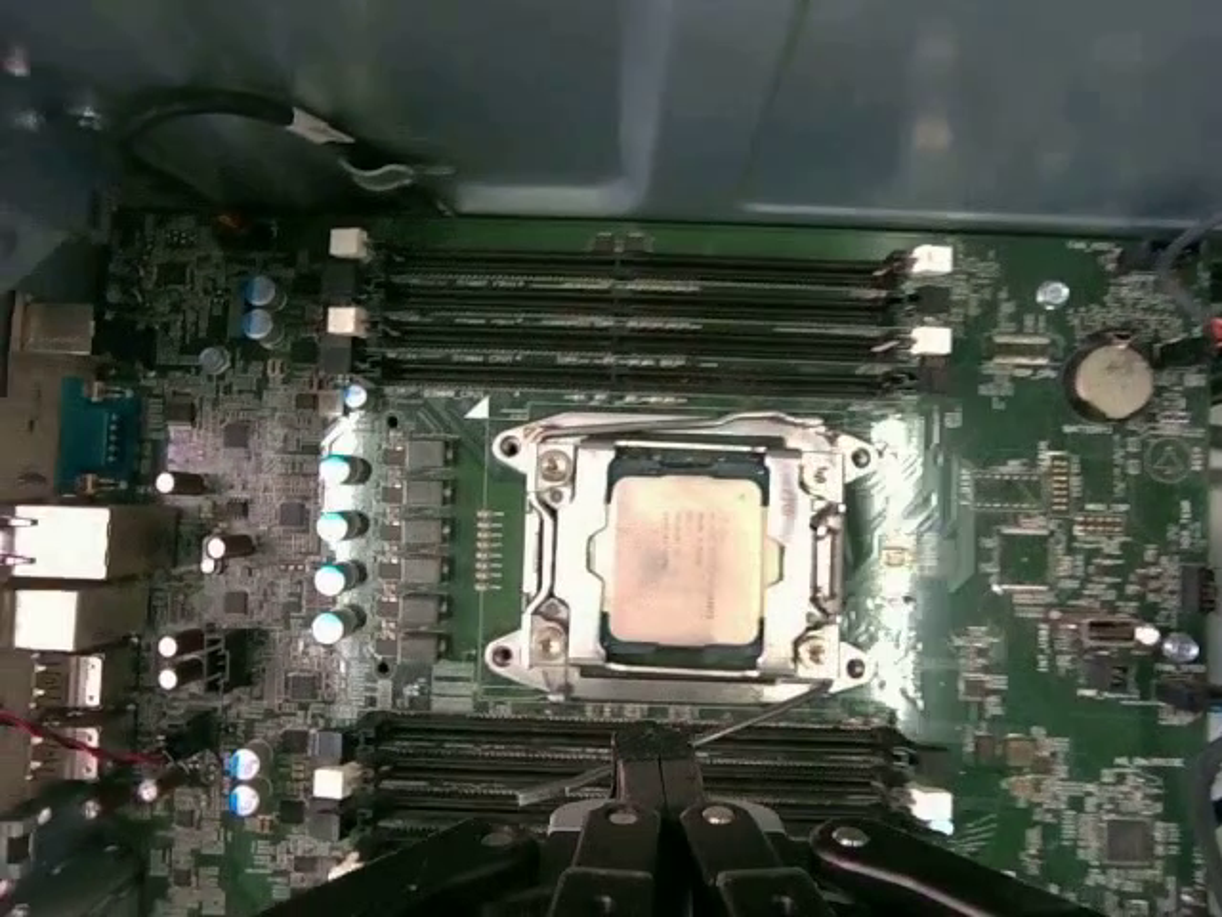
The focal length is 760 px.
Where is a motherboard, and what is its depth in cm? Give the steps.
Pixel: (520, 488)
Endpoints: (167, 564), (1203, 564)
Span in the image = 1203 − 167 = 1036 px
Real span ≈ 27.9 cm
Depth = focal length × real span ÷ span in the image = 760 × 27.9 ÷ 1036 = 20.5 cm
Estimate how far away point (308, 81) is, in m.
0.148
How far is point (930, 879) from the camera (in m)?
0.097
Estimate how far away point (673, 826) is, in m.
0.116
